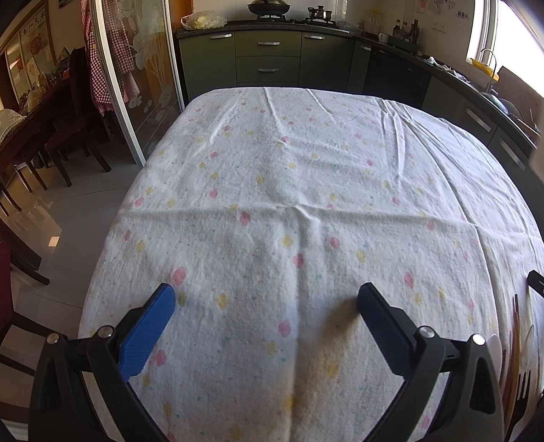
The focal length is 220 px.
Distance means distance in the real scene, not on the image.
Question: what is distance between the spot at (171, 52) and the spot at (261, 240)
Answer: Around 162.2 centimeters.

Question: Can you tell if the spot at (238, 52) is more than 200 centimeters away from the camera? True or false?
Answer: False.

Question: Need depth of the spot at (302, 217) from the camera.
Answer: Around 14.4 centimeters.

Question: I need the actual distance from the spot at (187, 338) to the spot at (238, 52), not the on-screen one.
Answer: Around 169.4 centimeters.

